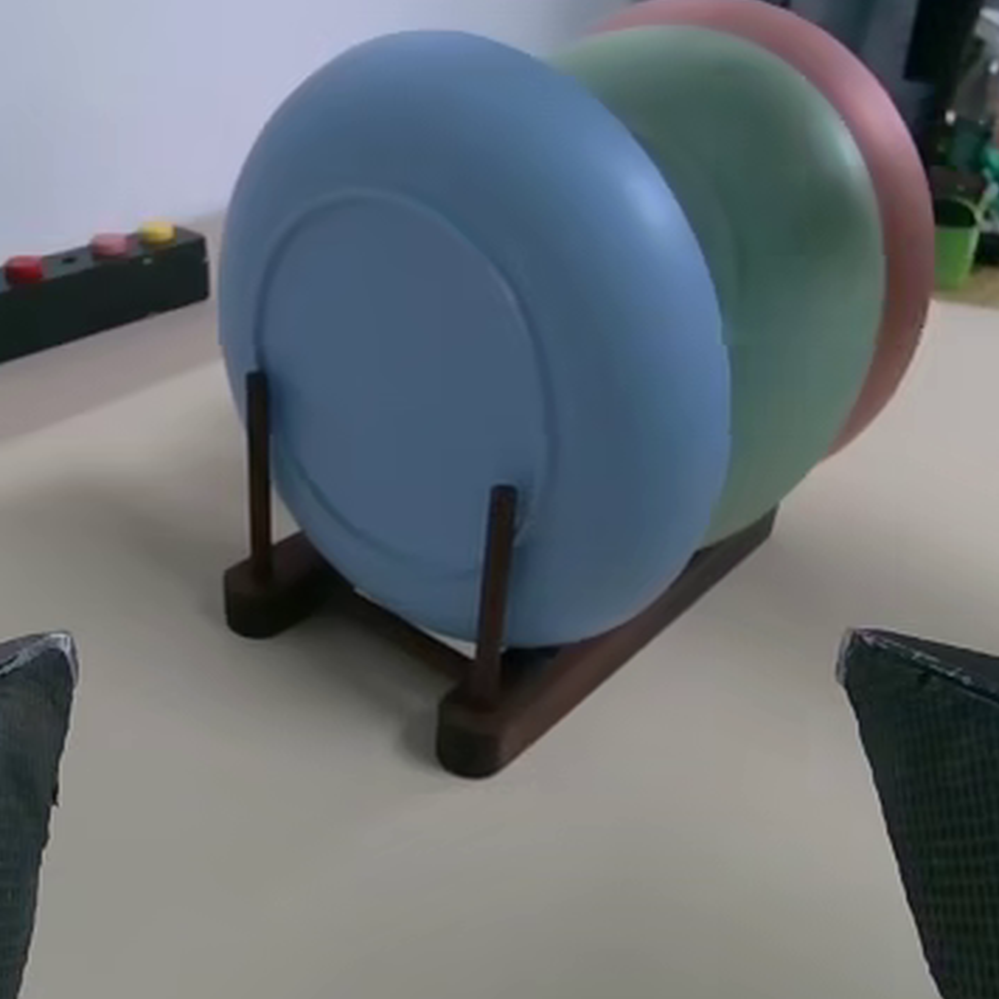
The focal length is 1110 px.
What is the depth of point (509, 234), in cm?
27.2
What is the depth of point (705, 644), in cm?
40.3
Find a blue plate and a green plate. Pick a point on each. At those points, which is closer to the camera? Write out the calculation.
Blue plate: at (464, 282), depth ≈ 28.4 cm
Green plate: at (764, 169), depth ≈ 33.4 cm
Depths: 28.4 < 33.4
Answer: blue plate
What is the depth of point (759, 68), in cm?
34.3
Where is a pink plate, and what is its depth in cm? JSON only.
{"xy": [809, 49], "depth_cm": 35.7}
